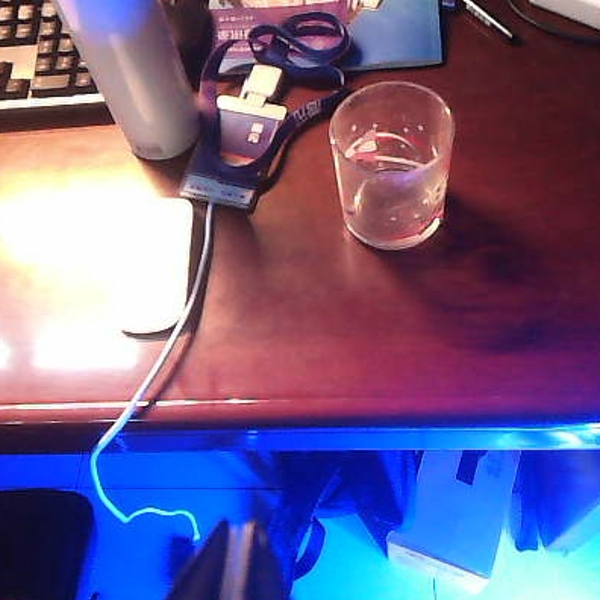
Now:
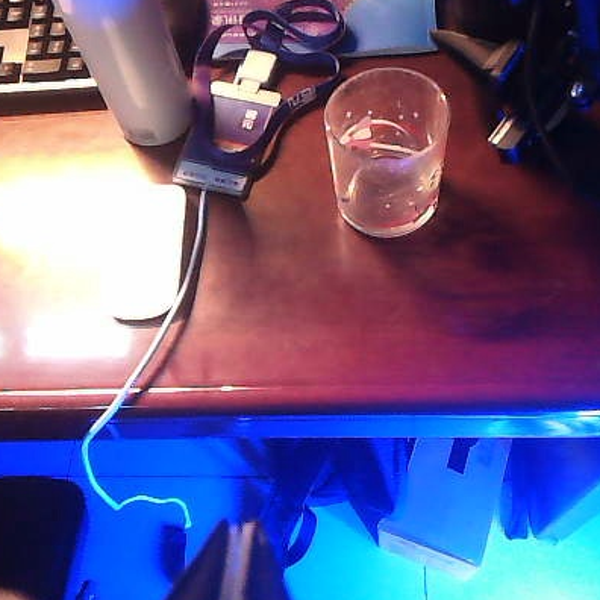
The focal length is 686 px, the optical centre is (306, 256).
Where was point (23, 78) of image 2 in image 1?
[32, 93]
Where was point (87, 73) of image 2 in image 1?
[94, 88]
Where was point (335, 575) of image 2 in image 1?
[344, 587]
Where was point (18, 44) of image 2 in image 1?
[27, 60]
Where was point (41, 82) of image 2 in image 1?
[50, 97]
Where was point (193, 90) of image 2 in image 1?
[199, 104]
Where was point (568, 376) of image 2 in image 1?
[576, 388]
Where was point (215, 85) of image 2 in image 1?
[222, 99]
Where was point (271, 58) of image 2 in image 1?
[277, 72]
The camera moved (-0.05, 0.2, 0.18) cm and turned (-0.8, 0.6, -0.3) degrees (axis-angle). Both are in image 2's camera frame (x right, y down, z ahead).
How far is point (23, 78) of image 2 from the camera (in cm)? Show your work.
Same point in image 1: (32, 93)
Lens distortion: small
With the camera's turn undone = (32, 93) rotated by (0.8, -0.6, 0.3) degrees = (24, 81)
Disparity in y = 81 - 78 = 3 px, too small to triangulate
Estimated depth: about 58.5 cm
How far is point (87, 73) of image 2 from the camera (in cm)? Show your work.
Same point in image 1: (94, 88)
Lens distortion: small
With the camera's turn undone = (94, 88) rotated by (0.8, -0.6, 0.3) degrees = (86, 76)
Disparity in y = 76 - 73 = 3 px, too small to triangulate
Estimated depth: about 58.0 cm
